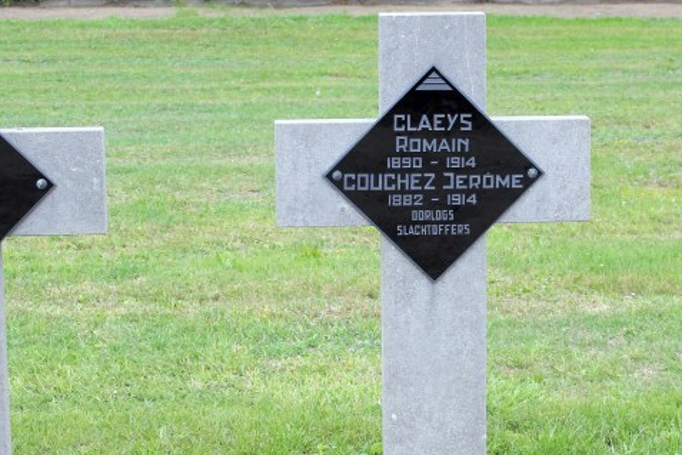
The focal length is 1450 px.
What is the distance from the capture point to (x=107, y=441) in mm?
4783

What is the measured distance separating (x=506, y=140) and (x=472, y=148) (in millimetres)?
96

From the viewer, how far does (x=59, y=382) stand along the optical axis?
5413 millimetres

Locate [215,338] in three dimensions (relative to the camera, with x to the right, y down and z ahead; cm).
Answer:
(-51, 45, 593)

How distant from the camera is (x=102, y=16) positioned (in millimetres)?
17055

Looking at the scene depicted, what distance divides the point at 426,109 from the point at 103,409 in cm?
191

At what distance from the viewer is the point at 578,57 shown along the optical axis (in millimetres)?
13800

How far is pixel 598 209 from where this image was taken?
8118 millimetres

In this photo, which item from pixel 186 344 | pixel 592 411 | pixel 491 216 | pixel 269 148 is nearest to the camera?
pixel 491 216

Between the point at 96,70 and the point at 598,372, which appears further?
the point at 96,70

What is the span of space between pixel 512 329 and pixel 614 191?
2.72m

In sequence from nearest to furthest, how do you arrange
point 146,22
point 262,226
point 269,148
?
point 262,226
point 269,148
point 146,22

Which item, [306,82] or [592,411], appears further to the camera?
[306,82]

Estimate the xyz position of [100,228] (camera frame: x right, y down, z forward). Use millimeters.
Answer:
(-656, 2, 4015)

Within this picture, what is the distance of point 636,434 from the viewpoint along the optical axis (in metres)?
4.64

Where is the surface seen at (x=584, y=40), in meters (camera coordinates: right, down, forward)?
(2.54, -1.95, 15.00)

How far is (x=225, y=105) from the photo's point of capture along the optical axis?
11499mm

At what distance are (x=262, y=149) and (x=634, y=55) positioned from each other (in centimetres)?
553

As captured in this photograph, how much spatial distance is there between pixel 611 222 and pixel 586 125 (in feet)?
13.2

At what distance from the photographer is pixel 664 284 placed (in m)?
6.61

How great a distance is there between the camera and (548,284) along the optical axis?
6.71 meters

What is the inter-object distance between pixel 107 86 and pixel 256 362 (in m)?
7.14
